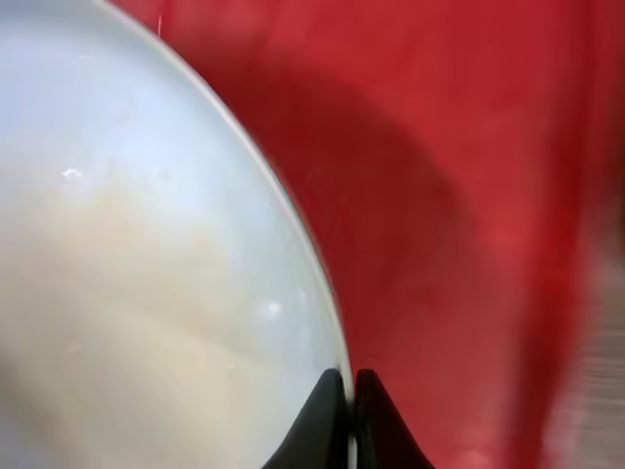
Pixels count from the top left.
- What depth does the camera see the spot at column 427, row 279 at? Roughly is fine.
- Close to 15 centimeters.
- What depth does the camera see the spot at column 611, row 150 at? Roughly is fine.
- Close to 14 centimeters.
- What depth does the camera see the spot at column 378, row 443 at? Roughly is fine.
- Close to 6 centimeters.
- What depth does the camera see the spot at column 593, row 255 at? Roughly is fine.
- Close to 14 centimeters.
